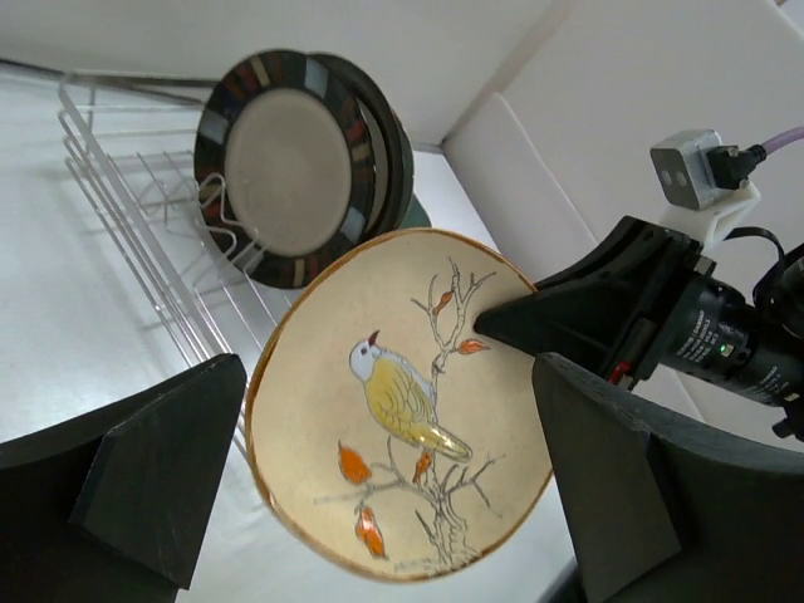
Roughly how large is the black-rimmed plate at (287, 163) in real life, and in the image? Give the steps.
Actual span ≈ 21.9 cm
Opposite edges: (278, 50), (290, 288)
Span in pixels = sqrt((290 - 278)^2 + (288 - 50)^2) = 238 px
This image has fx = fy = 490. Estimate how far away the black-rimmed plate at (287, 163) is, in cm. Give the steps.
Distance from the camera = focal length * actual span / span in pixels = 490 * 21.9 / 238 = 45.1 cm
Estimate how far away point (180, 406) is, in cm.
11.0
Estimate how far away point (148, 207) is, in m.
0.508
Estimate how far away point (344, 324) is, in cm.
26.8
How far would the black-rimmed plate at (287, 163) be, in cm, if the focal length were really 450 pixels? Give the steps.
Distance from the camera = focal length * actual span / span in pixels = 450 * 21.9 / 238 = 41.4 cm
